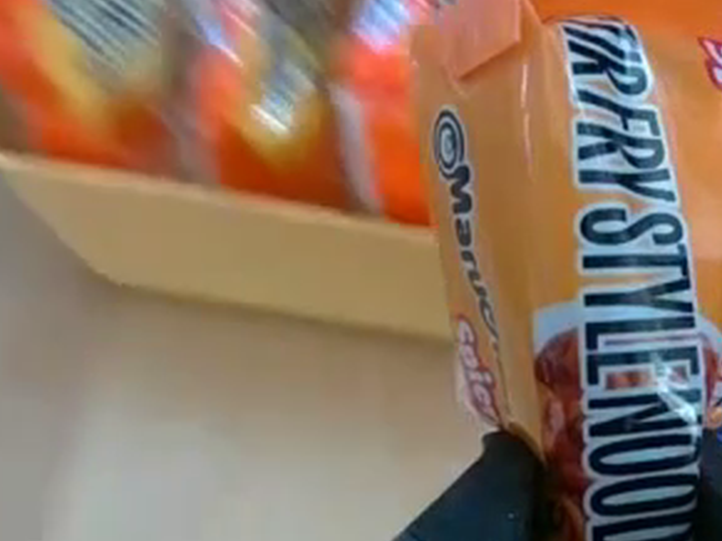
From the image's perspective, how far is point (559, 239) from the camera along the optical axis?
8.2 cm

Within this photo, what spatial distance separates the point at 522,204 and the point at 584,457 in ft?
0.090

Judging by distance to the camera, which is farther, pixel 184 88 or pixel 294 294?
pixel 294 294

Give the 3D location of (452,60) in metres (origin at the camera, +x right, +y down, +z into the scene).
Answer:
(0.011, -0.024, 0.094)

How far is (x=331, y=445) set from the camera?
263 mm

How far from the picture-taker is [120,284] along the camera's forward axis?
29.5 centimetres

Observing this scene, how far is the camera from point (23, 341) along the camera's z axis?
11.13 inches

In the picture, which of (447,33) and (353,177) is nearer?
(447,33)

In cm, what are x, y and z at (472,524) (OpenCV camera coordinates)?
(1.0, 2.4, 7.4)

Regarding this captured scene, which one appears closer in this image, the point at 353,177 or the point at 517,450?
the point at 517,450

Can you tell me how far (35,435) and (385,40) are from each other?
159mm

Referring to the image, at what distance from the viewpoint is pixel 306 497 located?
25.3cm

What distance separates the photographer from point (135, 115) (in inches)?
9.08

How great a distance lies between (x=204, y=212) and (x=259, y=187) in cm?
1.5

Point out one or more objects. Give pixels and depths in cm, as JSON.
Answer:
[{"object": "packet", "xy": [596, 363], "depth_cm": 8.0}]

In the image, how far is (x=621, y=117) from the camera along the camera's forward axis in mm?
83

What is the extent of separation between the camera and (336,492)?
10.02 inches
